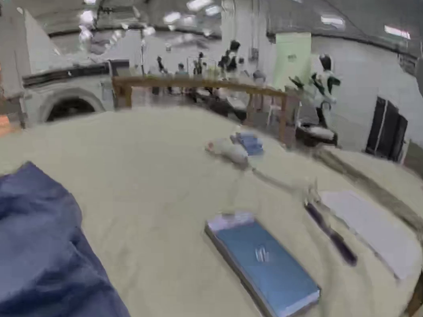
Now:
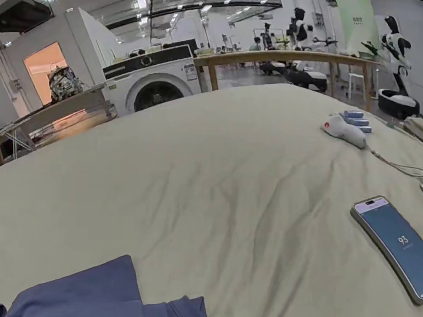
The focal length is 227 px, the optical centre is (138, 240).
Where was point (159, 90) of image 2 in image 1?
[74, 105]
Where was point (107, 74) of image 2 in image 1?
[27, 84]
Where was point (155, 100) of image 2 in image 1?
[69, 114]
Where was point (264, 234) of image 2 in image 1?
[100, 246]
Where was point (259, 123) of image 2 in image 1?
[145, 142]
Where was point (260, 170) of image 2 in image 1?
[122, 185]
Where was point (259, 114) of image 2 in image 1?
[150, 134]
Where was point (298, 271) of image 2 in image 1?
[125, 282]
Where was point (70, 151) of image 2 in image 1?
out of view
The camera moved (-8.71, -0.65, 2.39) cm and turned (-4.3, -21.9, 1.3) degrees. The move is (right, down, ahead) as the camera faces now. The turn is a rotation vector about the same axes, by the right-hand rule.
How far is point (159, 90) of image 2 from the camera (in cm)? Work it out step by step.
In image 1: (74, 105)
Lens distortion: too large to triangulate
Depth ≈ 129.4 cm
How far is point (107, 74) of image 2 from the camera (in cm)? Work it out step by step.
In image 1: (27, 84)
Lens distortion: too large to triangulate
Depth ≈ 120.9 cm
